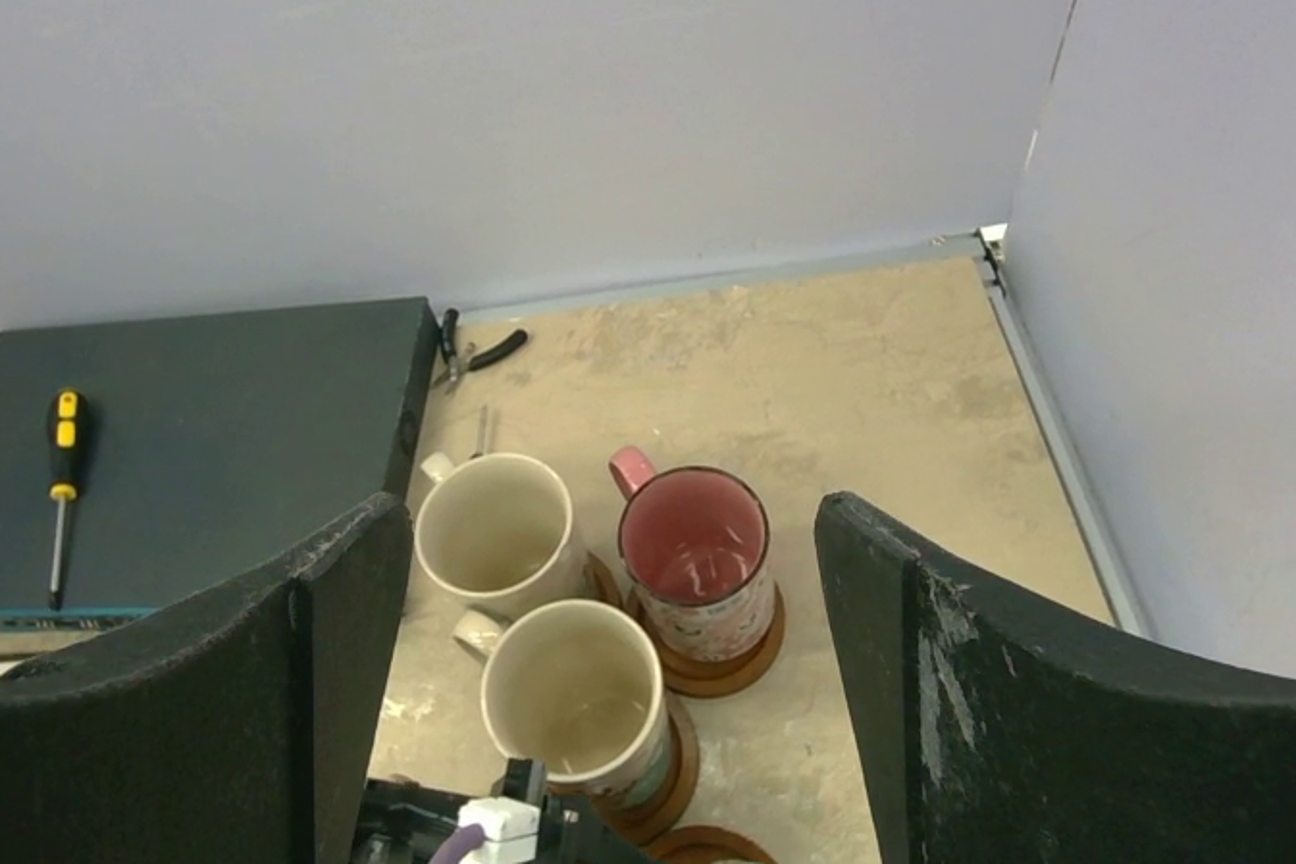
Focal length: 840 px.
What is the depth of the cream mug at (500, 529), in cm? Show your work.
Physical size ≈ 9.7 cm
Edges: (500, 453), (500, 614)
Size in pixels = 614 - 453 = 161 px
Depth = focal length * physical size / size in pixels = 840 * 9.7 / 161 = 50.6 cm
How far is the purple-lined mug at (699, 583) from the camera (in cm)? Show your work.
Physical size ≈ 12.3 cm
Edges: (685, 469), (709, 660)
Size in pixels = sqrt((709 - 685)^2 + (660 - 469)^2) = 193 px
Depth = focal length * physical size / size in pixels = 840 * 12.3 / 193 = 53.5 cm
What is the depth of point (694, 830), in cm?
49.9
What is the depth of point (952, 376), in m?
0.660
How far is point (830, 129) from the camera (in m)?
0.655
